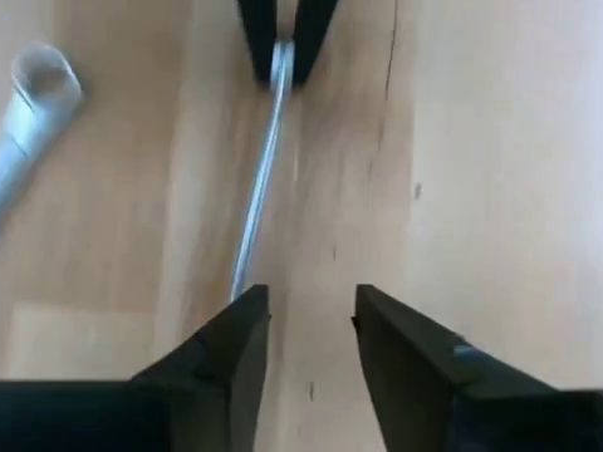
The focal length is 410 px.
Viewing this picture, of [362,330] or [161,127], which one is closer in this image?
[362,330]

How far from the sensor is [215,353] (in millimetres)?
65

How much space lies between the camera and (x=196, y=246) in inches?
5.23

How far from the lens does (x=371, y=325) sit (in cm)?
9.2

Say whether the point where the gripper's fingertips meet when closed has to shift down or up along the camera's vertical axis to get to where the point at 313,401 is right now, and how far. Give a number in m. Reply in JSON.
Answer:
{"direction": "down", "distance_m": 0.040}

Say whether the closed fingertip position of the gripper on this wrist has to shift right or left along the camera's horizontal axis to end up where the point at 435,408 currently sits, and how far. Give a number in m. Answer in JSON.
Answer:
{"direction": "right", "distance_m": 0.018}

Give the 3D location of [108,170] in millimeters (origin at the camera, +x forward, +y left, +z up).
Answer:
(129, 63, 18)

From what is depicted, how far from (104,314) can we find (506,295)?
14.3cm

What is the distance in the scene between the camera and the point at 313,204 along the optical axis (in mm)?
143

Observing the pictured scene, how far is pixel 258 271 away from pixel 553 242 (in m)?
0.116

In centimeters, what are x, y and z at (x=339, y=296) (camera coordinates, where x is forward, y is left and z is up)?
(14.2, -1.3, -2.5)

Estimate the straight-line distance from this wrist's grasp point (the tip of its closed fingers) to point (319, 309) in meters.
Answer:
0.033

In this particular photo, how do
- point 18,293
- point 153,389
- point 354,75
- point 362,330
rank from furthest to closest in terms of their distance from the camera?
point 354,75 > point 18,293 > point 362,330 > point 153,389

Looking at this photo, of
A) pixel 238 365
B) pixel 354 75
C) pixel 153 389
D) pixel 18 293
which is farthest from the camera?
pixel 354 75

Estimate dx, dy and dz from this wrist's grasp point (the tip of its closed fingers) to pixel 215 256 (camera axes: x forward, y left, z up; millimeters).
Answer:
(24, 32, 9)

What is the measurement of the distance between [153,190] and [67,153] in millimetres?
30

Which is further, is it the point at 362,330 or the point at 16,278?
the point at 16,278

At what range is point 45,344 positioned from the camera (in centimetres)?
12.0

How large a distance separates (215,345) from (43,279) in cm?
8.5

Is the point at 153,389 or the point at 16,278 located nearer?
the point at 153,389

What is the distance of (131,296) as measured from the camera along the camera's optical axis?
0.416 ft

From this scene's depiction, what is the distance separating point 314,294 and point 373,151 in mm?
56

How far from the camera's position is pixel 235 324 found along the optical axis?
0.077m

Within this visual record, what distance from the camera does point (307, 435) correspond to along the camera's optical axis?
5.34 inches

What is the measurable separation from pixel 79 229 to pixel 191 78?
6.3 cm

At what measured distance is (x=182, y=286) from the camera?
0.131 meters

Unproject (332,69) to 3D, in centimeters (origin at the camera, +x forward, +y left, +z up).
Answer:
(14.9, -1.1, 5.7)
